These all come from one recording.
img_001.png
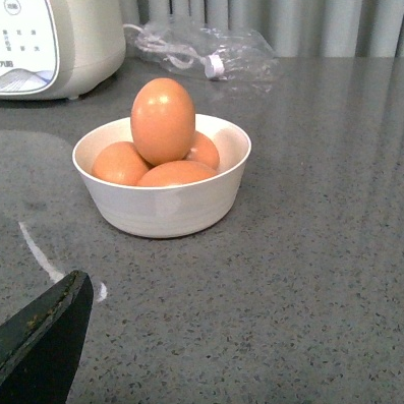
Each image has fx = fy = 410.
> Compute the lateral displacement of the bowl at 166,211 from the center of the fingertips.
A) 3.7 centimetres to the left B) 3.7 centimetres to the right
A
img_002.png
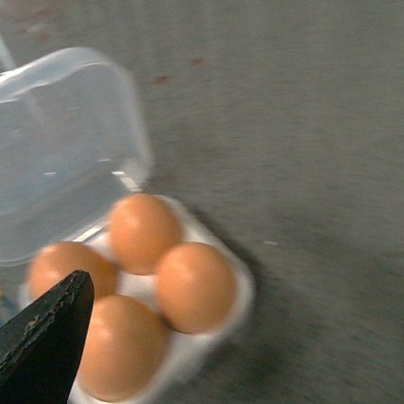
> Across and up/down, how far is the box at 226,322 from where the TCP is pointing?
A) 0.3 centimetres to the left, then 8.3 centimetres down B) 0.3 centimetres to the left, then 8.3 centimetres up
A
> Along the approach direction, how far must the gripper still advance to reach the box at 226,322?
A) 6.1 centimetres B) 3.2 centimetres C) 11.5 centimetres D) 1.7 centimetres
A
